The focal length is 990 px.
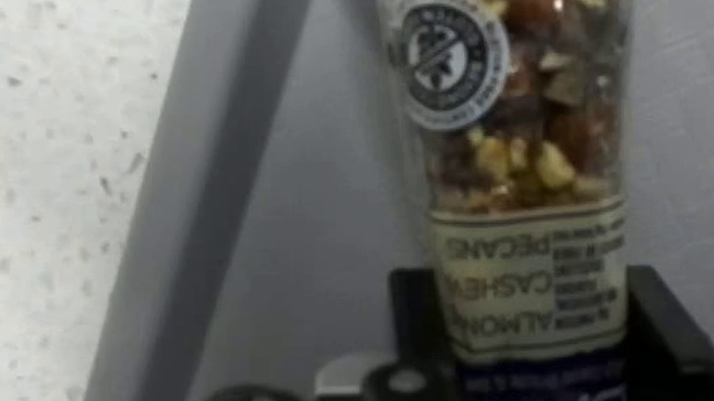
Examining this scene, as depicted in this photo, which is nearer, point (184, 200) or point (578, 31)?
point (578, 31)

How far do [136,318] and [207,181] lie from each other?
34 mm

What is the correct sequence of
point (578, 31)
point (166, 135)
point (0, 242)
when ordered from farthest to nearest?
point (0, 242)
point (166, 135)
point (578, 31)

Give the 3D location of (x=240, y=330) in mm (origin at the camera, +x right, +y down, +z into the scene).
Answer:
(-26, 29, 222)

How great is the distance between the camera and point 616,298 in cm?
14.8

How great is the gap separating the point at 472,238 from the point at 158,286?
8.3 centimetres

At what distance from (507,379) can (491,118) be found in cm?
4.0

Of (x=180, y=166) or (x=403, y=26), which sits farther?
(x=180, y=166)

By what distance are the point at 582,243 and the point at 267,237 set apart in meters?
0.09

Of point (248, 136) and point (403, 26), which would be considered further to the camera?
point (248, 136)

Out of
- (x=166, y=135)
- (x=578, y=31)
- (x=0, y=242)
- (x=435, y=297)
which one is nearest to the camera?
(x=578, y=31)

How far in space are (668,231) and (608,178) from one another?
0.07m

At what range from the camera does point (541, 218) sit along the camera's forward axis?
0.14 metres

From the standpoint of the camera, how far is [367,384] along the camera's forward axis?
12.5 cm

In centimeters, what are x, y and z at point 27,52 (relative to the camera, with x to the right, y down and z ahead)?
(-6.8, -3.1, 20.6)

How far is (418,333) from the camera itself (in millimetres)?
144

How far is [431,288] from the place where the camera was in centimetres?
15.7

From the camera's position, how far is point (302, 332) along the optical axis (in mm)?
221

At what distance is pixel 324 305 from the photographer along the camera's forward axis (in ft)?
0.72

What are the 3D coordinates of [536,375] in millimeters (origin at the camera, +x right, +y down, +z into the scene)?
(27, 26, 148)

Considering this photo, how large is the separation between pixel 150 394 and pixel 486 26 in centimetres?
12.2

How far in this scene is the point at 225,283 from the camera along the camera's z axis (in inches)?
8.57

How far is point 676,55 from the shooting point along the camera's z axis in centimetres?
19.5
